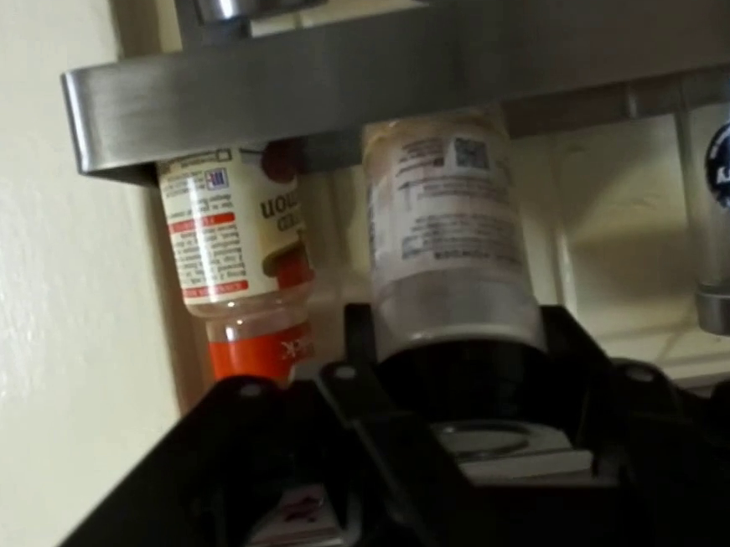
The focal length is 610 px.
- What distance is the red-capped bottle at <240, 250> from the camera at (cm)? Round it.
- 18 cm
- Would you say the shelf at <637, 38> or the point at <218, 509> is farther from the camera?
- the shelf at <637, 38>
- is the point at <9, 282> behind the point at <458, 456> depth-wise
- yes
- depth from camera for the point at <470, 280>
Report lengths in cm. Round it.
- 15 cm
